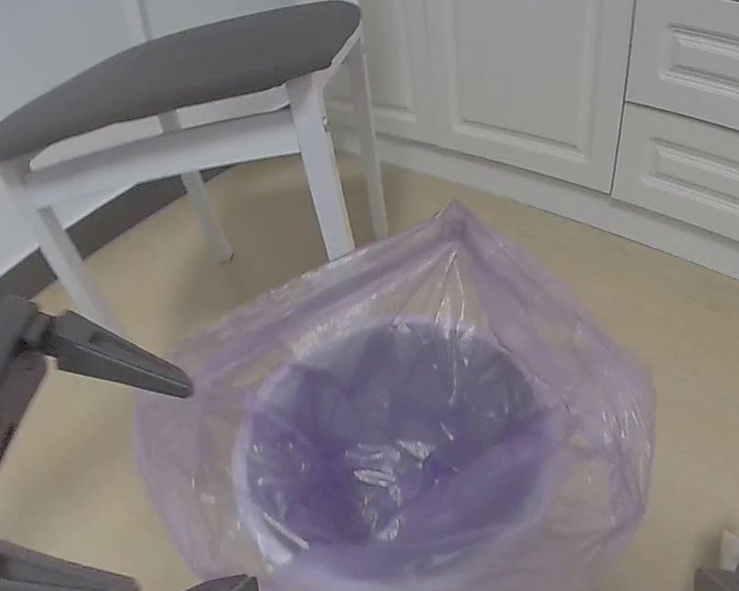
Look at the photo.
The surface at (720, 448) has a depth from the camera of 46 centimetres.
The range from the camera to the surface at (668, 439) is 49 centimetres.
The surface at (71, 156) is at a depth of 45 centimetres.
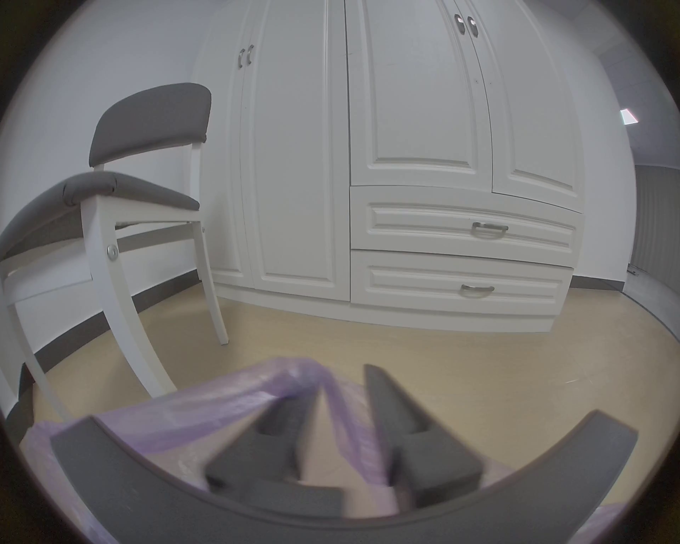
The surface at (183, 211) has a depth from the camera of 27 centimetres.
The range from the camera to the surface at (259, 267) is 67 centimetres.
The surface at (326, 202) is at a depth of 52 centimetres.
